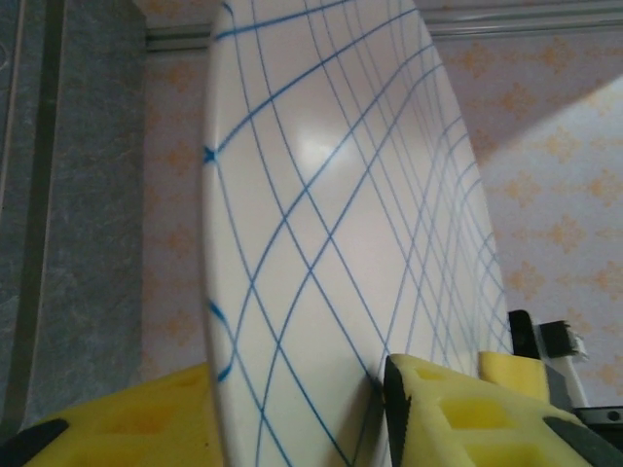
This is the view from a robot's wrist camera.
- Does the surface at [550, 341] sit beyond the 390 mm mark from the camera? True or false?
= false
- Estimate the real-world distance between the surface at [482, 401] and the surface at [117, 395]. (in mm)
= 68
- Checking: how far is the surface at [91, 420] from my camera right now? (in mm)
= 64
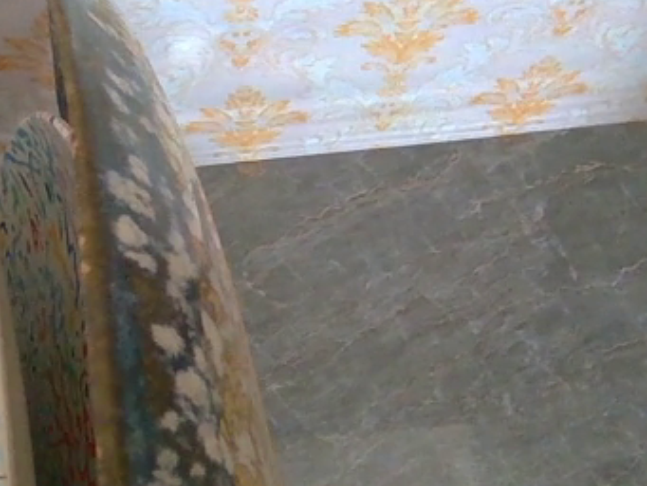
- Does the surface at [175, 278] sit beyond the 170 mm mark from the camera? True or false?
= false
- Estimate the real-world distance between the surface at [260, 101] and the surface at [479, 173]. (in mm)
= 127
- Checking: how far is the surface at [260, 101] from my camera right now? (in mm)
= 346
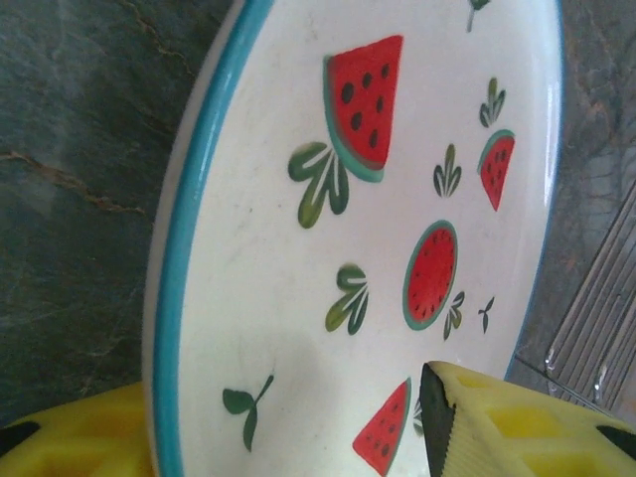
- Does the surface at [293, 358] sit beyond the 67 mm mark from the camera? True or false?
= true
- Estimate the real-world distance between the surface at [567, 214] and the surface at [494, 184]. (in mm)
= 139
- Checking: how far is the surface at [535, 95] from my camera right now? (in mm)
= 172
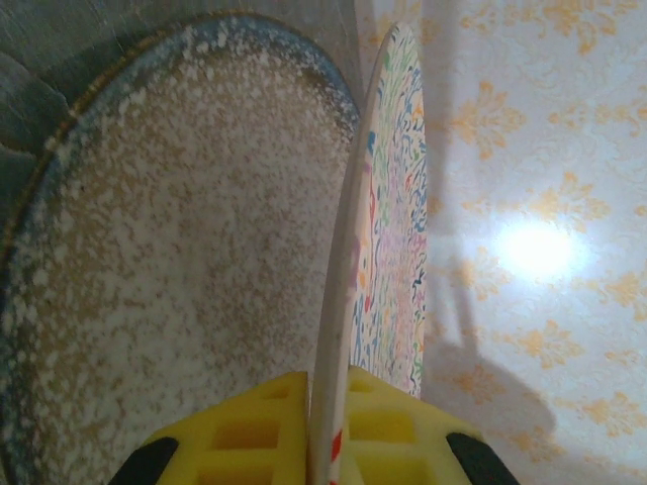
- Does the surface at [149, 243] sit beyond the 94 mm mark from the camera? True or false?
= true
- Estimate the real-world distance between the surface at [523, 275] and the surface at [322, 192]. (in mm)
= 214
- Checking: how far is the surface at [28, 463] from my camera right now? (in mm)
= 107
